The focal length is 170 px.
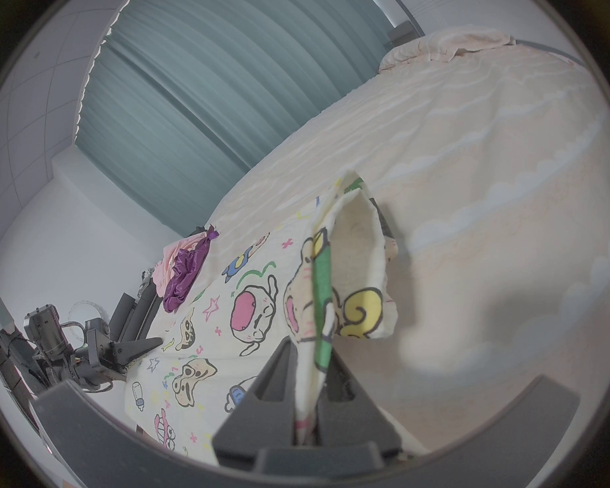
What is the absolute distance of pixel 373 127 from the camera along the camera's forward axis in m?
0.24

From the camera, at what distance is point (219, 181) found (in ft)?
5.28

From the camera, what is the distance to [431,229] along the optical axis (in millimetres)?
90

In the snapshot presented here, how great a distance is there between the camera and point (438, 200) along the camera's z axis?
9.8 centimetres

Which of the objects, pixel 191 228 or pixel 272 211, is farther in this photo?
pixel 191 228

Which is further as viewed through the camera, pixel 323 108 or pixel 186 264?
pixel 323 108

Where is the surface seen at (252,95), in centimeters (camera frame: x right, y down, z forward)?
(-40.5, -117.6, 106.2)

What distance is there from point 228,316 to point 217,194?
1928mm

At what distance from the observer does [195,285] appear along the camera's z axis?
379 mm

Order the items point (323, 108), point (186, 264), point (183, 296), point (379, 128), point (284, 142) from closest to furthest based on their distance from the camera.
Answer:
point (379, 128), point (183, 296), point (186, 264), point (284, 142), point (323, 108)

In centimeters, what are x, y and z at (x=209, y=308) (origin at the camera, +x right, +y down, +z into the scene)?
(-8.2, 5.5, 12.9)

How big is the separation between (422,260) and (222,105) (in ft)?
5.62

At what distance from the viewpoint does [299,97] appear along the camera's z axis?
108.5 centimetres

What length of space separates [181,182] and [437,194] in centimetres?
219.1

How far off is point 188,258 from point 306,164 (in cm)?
44.5

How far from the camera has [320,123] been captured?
1.945 ft

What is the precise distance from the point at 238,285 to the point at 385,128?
0.28 meters

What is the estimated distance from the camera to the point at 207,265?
0.38m

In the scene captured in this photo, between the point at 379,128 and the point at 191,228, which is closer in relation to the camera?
the point at 379,128

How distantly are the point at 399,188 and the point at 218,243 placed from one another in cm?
45.0

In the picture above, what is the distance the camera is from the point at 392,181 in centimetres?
14.1

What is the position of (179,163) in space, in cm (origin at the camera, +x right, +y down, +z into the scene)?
(-130.0, -85.2, 142.7)

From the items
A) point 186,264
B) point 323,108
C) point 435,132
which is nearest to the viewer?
point 435,132
